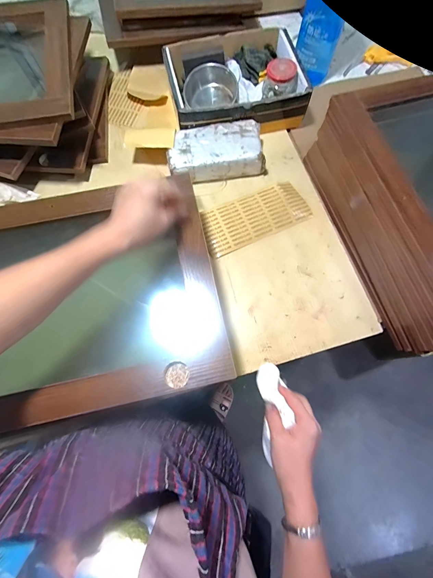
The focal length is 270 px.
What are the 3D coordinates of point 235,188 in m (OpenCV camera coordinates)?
(0.044, -0.235, 0.628)

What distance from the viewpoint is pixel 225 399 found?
1.250 metres

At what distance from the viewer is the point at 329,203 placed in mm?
611

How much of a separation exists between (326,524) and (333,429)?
1.315ft

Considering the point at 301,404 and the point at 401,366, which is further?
the point at 401,366

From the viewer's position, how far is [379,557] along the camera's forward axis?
46.07 inches

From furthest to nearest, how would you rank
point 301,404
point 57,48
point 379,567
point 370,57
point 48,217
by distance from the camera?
point 379,567 → point 370,57 → point 57,48 → point 48,217 → point 301,404

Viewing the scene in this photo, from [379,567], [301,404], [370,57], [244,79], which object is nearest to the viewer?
[301,404]

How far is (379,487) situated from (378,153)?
1.465 m

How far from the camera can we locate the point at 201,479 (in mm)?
264

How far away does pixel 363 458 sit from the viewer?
1281 millimetres

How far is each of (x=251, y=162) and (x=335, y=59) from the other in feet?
1.663

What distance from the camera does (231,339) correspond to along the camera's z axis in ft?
1.694

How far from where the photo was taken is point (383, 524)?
119.6 cm

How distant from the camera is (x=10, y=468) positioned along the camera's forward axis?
22.1 centimetres

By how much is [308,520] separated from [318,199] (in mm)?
571

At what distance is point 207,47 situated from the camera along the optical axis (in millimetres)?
649

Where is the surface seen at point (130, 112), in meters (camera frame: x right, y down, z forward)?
(-0.224, -0.458, 0.699)

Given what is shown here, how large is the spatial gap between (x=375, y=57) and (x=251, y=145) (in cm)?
55.6

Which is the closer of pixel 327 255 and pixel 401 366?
pixel 327 255

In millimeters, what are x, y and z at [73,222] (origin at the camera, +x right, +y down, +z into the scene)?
(-250, -116, 469)

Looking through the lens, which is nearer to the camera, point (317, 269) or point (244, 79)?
point (317, 269)

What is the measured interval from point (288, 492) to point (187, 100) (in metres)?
0.817
